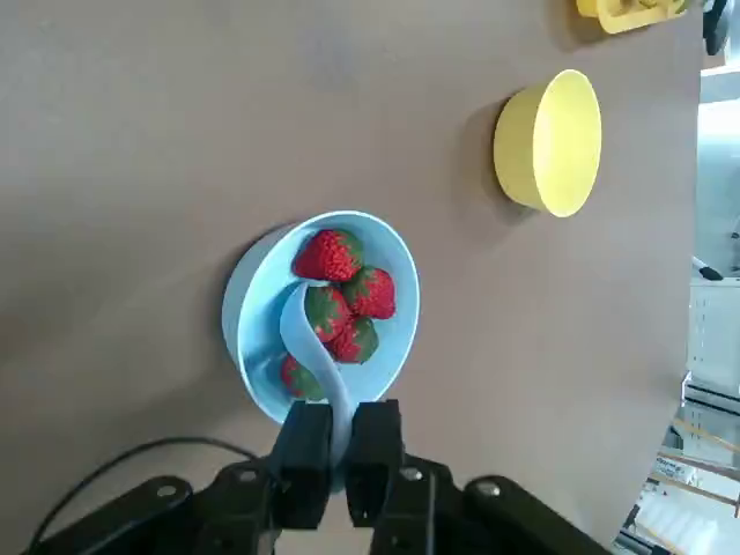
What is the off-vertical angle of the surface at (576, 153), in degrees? 19
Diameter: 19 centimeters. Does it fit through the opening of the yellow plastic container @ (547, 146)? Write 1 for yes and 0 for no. 0
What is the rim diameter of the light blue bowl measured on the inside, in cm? 11
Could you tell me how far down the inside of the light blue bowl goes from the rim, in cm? 4
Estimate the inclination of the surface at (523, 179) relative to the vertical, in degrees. 15
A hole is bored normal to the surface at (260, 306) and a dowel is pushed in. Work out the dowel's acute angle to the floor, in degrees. 78
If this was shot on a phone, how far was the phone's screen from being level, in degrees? 42
